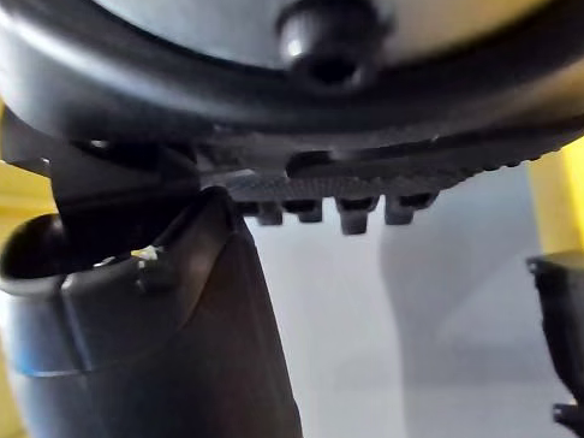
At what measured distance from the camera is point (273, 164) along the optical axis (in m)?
0.075

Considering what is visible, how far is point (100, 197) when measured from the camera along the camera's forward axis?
0.223 ft

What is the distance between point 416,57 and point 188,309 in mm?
54

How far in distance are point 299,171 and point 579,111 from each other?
0.167 feet

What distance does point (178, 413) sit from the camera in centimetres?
5.9

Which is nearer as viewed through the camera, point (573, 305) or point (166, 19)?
point (166, 19)

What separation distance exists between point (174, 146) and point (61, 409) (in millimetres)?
49

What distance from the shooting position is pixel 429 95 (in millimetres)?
60

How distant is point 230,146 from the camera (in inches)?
2.56

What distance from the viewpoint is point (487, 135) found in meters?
0.070

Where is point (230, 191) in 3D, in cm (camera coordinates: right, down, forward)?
(-1.5, -0.6, 8.6)

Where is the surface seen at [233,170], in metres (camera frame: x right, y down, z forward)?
(-0.012, -0.010, 0.077)

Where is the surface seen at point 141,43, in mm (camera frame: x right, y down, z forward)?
(-22, -25, 54)

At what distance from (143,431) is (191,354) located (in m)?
0.015

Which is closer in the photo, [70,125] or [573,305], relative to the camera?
[70,125]

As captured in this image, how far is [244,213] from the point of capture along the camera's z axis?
0.353ft

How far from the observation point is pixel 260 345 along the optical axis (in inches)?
2.98

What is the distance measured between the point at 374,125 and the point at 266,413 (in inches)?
2.38

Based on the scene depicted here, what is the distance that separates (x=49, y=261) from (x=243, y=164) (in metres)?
0.042

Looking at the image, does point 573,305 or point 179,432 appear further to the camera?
point 573,305

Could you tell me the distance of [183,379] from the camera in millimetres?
59
